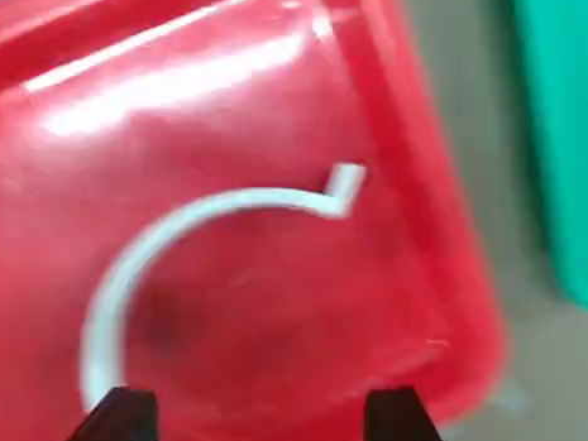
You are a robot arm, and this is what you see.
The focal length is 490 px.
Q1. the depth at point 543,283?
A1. 11.4 in

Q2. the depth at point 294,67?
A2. 9.3 in

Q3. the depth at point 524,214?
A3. 10.9 in

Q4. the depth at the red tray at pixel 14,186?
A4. 8.7 in

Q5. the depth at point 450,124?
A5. 10.1 in

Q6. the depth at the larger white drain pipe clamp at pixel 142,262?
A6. 8.6 in

